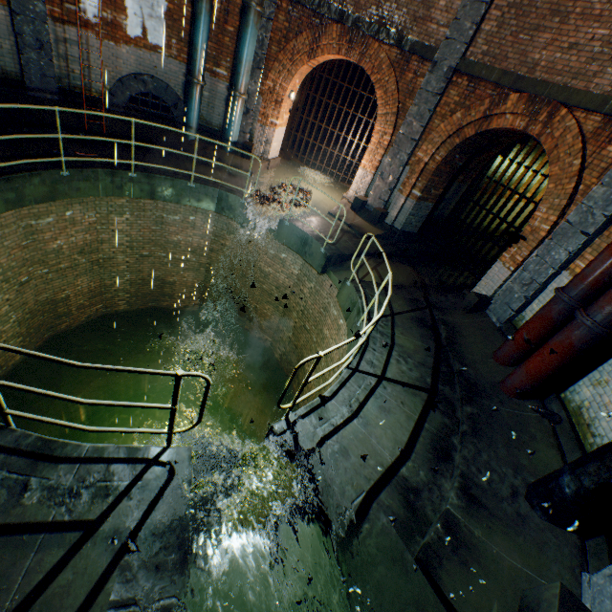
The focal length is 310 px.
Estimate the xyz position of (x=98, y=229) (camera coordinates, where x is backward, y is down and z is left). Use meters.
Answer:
(-8.39, -2.11, 5.70)

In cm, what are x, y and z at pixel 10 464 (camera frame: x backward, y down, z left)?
(-269, 139, 259)

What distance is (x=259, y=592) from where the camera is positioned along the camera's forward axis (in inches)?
109

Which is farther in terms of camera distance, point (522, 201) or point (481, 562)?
point (522, 201)

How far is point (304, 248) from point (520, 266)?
17.4 ft

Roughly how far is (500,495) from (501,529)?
454 mm

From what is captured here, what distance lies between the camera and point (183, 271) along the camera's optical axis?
10.6 m

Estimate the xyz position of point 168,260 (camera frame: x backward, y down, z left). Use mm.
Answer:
(-10172, -1510, 4561)

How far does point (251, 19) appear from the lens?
28.2 ft

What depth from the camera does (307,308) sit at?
953 centimetres

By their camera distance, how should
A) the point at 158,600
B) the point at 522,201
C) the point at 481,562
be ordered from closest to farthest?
the point at 158,600
the point at 481,562
the point at 522,201

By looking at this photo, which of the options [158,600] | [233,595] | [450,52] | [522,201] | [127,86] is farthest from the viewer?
[522,201]

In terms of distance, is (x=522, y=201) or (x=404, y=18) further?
(x=522, y=201)

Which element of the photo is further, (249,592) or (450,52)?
(450,52)

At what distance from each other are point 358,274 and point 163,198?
5790mm

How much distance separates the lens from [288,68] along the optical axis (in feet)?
31.9

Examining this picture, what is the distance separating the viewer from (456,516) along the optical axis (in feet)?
11.8

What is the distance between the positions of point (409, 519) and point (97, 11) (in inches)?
505

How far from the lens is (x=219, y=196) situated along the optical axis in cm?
882

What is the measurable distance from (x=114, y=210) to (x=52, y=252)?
1828 millimetres

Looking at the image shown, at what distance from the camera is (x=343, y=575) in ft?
10.1

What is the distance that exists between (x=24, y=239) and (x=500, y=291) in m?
11.1

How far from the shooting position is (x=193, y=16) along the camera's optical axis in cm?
851
